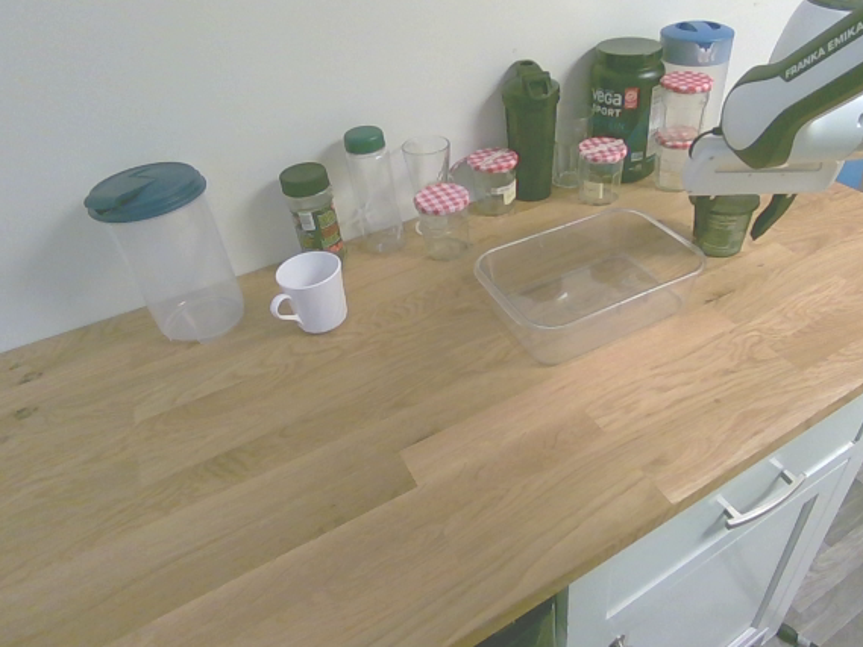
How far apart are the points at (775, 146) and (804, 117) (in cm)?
4.0
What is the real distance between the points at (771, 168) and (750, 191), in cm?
3.9
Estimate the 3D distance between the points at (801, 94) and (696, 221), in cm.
34.3
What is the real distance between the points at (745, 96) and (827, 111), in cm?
8.1
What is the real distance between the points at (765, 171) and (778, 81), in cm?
23.8
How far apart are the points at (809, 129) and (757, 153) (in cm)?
4.8
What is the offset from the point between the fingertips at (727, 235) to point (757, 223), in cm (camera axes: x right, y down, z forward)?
4.0, -1.7, -0.9
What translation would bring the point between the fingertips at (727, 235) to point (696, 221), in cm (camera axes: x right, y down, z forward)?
-5.1, -1.8, -1.9
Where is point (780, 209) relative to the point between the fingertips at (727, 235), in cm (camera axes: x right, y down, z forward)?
5.3, -3.1, -5.0
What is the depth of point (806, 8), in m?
0.61
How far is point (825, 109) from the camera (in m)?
0.51
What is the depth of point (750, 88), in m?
0.57
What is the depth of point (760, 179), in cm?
76.7
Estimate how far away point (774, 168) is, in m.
0.76
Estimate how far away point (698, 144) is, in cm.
73.6
